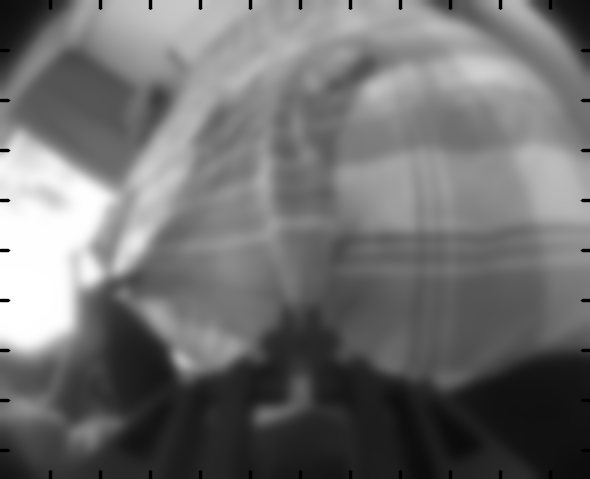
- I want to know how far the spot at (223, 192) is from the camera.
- About 30.2 centimeters from the camera.
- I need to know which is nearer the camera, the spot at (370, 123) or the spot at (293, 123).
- Looks like the spot at (370, 123).
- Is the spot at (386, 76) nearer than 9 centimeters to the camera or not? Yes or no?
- no
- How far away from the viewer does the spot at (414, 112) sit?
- Estimated at 16.8 centimeters.
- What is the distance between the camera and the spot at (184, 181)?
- The camera is 40.2 centimeters from the spot at (184, 181).
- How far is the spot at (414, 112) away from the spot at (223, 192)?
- They're about 26.1 centimeters apart.
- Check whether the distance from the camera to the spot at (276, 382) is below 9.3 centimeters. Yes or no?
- yes
